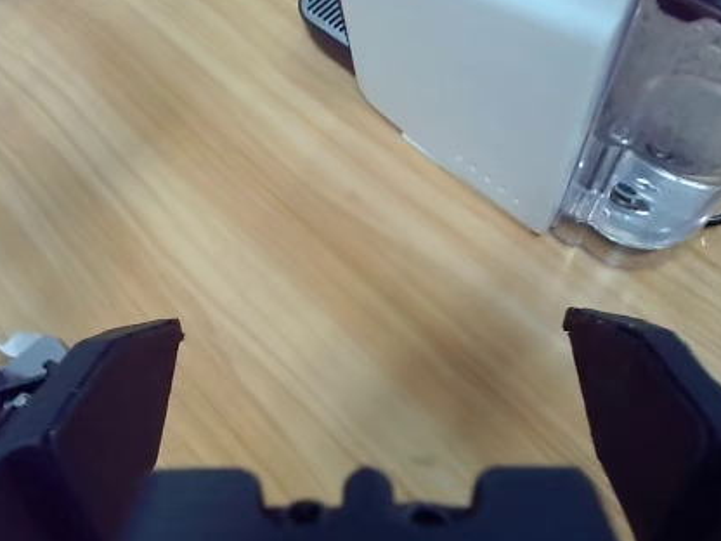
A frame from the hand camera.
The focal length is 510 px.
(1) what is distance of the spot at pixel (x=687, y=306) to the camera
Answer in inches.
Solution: 11.8 inches
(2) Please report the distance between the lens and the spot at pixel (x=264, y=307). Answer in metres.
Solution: 0.341 metres
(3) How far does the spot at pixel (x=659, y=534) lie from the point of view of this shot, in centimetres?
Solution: 7.8 centimetres
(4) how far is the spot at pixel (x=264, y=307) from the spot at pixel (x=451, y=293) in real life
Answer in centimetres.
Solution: 12.2 centimetres
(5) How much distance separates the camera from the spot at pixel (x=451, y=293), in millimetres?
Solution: 326 millimetres
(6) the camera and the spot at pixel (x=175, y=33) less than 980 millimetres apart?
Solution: Yes
